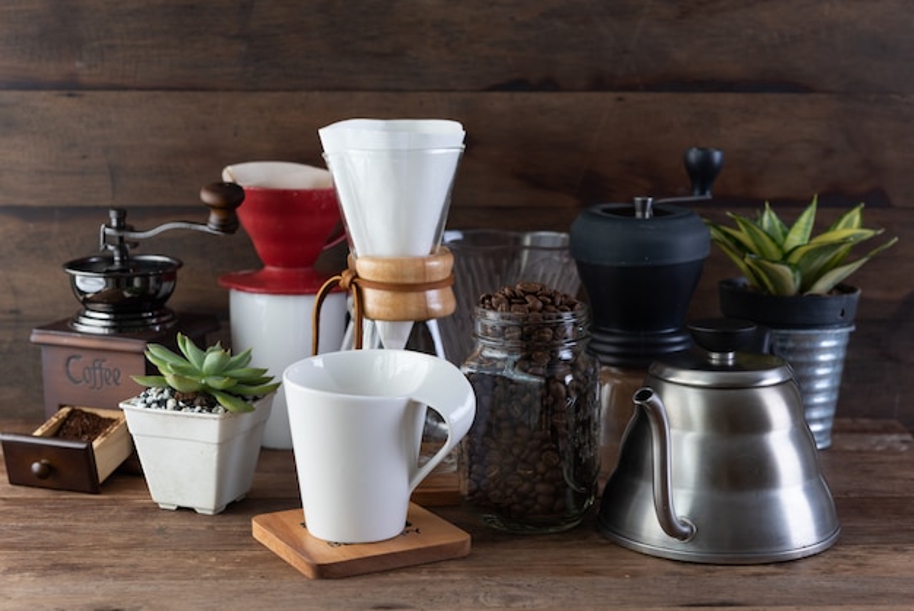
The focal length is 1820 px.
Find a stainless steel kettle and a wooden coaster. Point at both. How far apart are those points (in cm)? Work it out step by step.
Stainless steel kettle: at (720, 459), depth ≈ 105.1 cm
Wooden coaster: at (359, 556), depth ≈ 103.8 cm
Difference in the image plane ≈ 21.4 cm
Depth difference = 105.1 − 103.8 = 1.3 cm
Straight-line distance = √(difference in the image plane² + depth difference²) = √(21.4² + 1.3²) = 21.4 cm
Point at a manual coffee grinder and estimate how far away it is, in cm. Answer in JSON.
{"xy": [640, 285], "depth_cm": 117.8}
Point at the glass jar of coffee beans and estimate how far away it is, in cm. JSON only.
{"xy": [533, 411], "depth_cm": 109.5}
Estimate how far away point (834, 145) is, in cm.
133.7
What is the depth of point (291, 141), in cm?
131.1
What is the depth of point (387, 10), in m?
1.296
